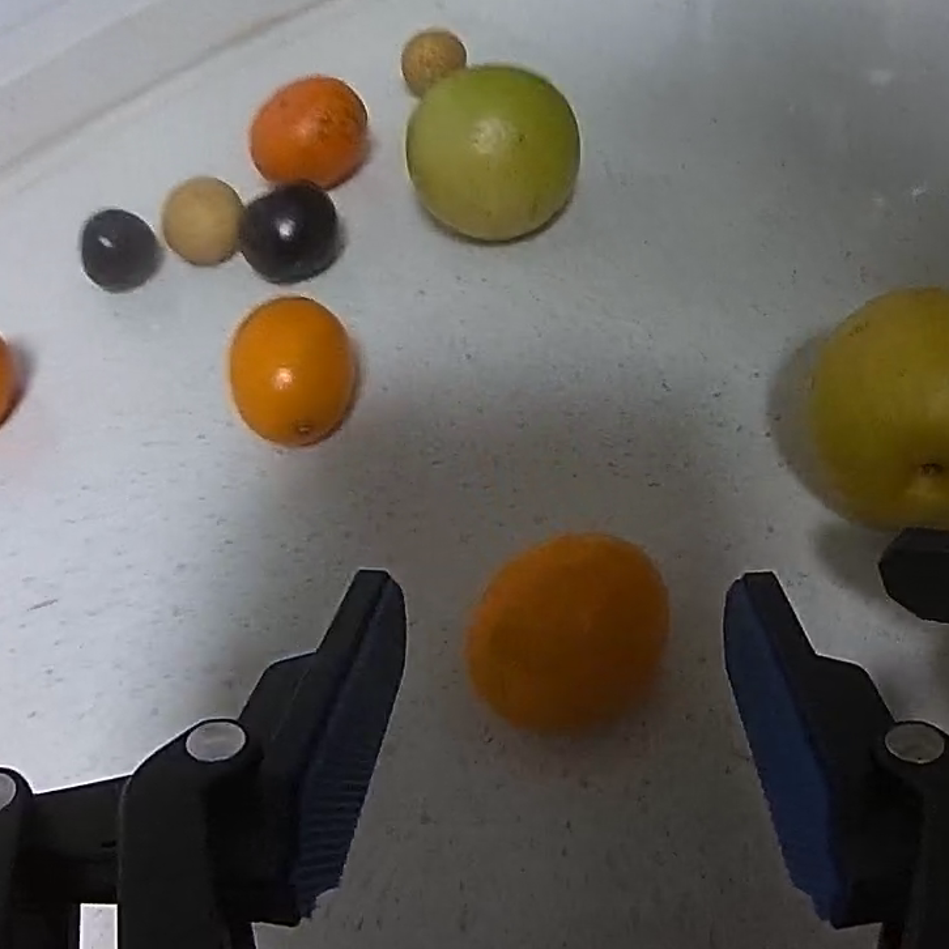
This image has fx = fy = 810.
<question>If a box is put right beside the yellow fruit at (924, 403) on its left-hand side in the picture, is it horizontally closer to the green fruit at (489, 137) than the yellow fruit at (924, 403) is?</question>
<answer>Yes</answer>
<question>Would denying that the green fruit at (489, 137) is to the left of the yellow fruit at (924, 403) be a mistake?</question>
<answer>Yes</answer>
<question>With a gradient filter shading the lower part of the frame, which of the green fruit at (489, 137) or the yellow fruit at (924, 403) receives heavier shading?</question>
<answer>The yellow fruit</answer>
